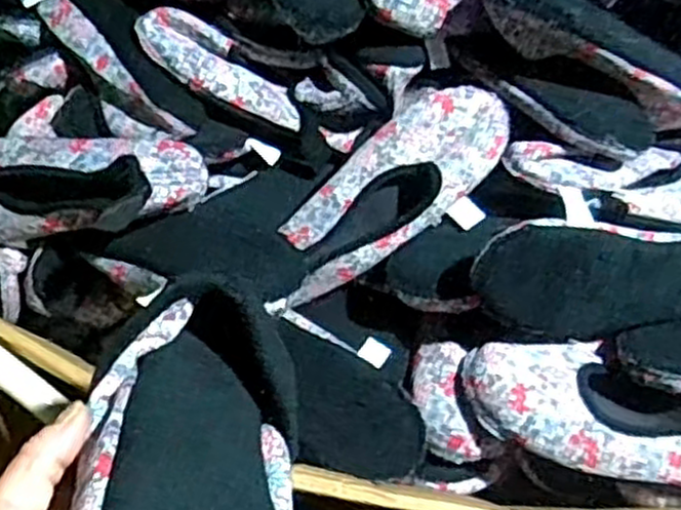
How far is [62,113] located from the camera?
29.36 inches

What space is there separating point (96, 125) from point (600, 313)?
0.474 metres

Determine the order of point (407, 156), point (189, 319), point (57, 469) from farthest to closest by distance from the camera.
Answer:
1. point (407, 156)
2. point (189, 319)
3. point (57, 469)

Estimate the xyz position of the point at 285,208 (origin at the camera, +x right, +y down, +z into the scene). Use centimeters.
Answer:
(-5.2, -4.4, 75.8)

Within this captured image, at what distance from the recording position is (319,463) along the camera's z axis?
2.069 feet

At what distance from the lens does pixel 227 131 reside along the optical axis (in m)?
0.756

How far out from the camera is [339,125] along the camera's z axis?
0.801 metres

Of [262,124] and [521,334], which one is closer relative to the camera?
[521,334]

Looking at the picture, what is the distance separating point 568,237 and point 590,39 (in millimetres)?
182

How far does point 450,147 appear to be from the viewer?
0.686 metres

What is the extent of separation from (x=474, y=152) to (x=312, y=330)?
20.3cm

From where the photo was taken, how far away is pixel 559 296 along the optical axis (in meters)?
0.633

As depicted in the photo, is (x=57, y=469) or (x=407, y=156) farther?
(x=407, y=156)

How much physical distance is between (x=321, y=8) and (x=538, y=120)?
0.215 m

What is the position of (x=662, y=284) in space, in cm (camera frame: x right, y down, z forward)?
(26.7, 2.5, 66.6)

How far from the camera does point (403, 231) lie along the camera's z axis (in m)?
0.684

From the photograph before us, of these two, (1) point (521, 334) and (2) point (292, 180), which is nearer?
(1) point (521, 334)

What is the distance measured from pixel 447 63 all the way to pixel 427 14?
0.054m

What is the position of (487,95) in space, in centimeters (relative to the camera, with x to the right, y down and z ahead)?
(12.7, -13.7, 69.7)

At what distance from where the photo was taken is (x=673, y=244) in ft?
2.155

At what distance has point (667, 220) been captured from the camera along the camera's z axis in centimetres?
71.8

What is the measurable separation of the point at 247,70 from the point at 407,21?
153 mm

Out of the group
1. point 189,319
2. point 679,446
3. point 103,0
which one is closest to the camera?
point 189,319
